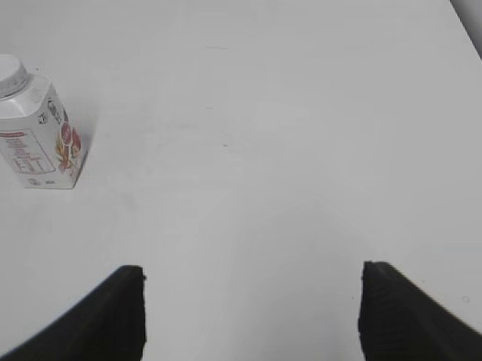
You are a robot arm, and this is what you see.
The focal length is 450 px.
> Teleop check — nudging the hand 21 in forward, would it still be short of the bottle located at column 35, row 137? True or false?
false
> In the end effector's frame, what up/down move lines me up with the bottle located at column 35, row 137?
The TCP, moving up or down in gripper coordinates to center on the bottle located at column 35, row 137, needs to go 3.7 cm down.
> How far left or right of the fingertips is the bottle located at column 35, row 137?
Taken left-right from the claw, the bottle located at column 35, row 137 is located 18.4 cm left.
